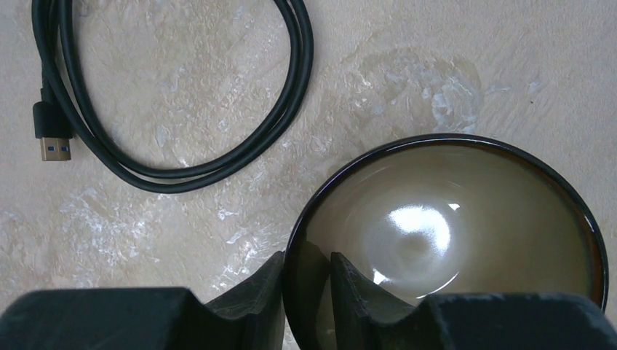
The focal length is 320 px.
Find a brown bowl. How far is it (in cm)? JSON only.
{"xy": [448, 214], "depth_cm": 15.5}
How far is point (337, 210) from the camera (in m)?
0.149
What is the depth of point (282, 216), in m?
0.175
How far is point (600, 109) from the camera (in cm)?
15.2
